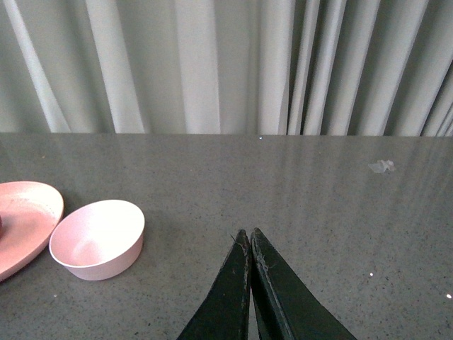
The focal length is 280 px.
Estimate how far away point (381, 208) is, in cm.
46.8
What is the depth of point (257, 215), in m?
0.454
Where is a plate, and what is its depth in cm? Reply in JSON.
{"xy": [30, 205], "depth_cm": 47.1}
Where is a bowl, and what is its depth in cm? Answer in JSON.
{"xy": [96, 242], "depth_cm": 40.0}
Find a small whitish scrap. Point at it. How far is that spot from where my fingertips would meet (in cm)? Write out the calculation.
Where the fingertips would meet: at (248, 236), depth ≈ 10.0 cm
Small whitish scrap: at (379, 166), depth ≈ 58.2 cm
Ahead = object depth − fingertip depth = 58.2 − 10.0 = 48.2 cm
Right of the fingertips ≈ 31.0 cm
Down from the fingertips ≈ -3.6 cm
Total distance = √(ahead² + right² + down²) = √(48.2² + 31.0² + (-3.6)²) = 57.4 cm
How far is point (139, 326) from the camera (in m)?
0.305
